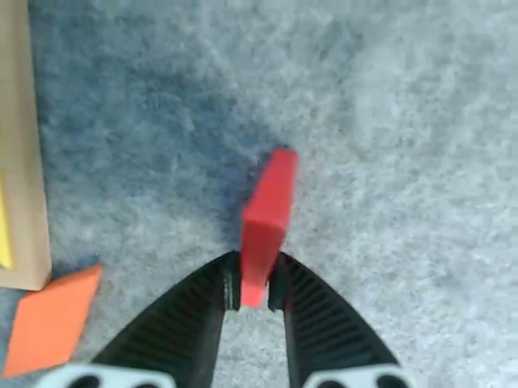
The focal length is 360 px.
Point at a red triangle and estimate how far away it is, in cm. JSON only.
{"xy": [267, 222], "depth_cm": 9.5}
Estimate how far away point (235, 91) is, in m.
0.123
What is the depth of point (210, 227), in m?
0.142
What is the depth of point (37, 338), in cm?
14.8
